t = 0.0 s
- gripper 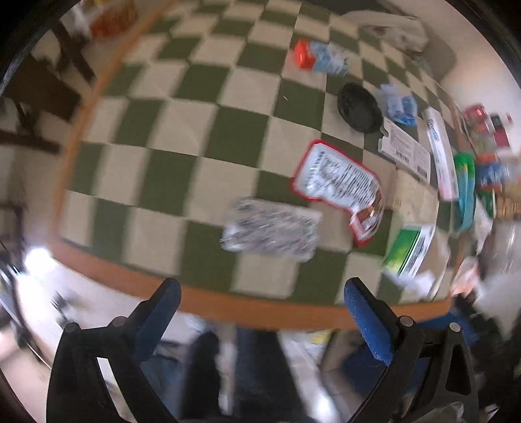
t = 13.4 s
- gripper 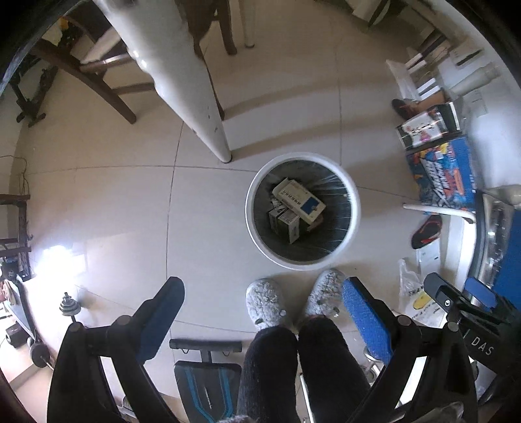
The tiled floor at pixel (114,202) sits 638 mm from the camera.
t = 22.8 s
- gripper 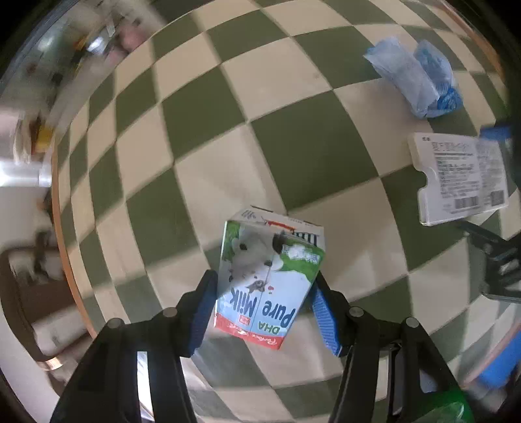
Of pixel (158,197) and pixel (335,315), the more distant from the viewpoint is pixel (158,197).
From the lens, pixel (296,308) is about 91 mm away.
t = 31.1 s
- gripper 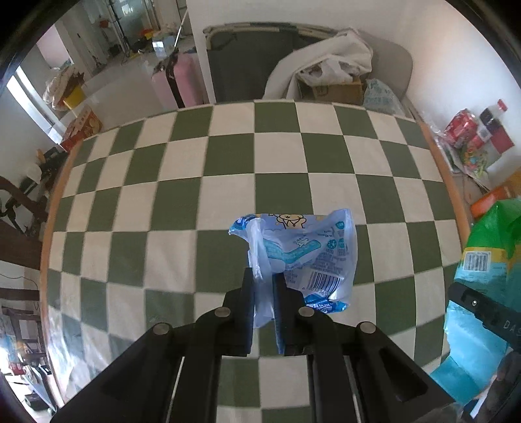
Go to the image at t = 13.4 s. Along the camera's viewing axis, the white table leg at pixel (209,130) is 338 mm out.
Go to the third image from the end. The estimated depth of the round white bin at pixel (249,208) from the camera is 394 mm.
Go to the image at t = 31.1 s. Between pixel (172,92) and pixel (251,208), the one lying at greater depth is pixel (172,92).
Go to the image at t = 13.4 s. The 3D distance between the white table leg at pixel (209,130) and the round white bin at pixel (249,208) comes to 173 mm.
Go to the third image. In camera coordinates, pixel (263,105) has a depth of 139 mm.
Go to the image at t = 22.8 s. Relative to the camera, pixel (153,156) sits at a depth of 164 mm.
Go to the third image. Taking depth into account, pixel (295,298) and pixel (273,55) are 193 mm apart.
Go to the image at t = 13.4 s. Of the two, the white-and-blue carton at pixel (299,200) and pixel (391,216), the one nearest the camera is the white-and-blue carton at pixel (299,200).
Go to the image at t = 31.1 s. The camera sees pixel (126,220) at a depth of 254 mm.
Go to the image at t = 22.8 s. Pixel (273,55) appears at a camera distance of 134 mm.
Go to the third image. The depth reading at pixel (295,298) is 90 mm.
